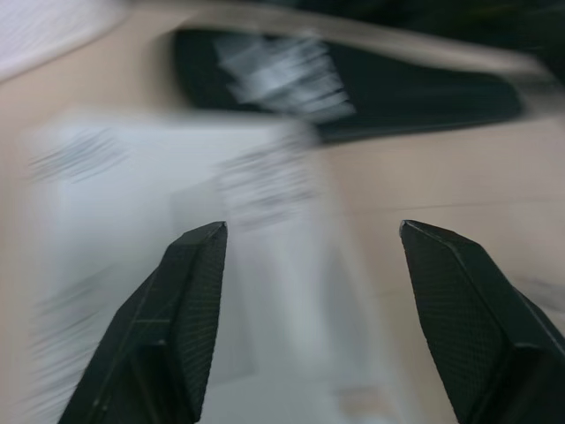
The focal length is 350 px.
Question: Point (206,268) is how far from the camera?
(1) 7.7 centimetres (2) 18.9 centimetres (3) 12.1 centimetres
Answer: 1

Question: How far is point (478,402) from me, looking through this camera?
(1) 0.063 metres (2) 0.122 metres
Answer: 1

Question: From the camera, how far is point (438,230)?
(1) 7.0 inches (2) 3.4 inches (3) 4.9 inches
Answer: 2

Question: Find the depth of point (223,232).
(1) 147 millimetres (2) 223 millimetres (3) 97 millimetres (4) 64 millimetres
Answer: 3

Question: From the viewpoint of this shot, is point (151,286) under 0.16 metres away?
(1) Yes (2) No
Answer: 1

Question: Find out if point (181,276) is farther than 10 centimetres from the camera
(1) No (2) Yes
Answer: 1

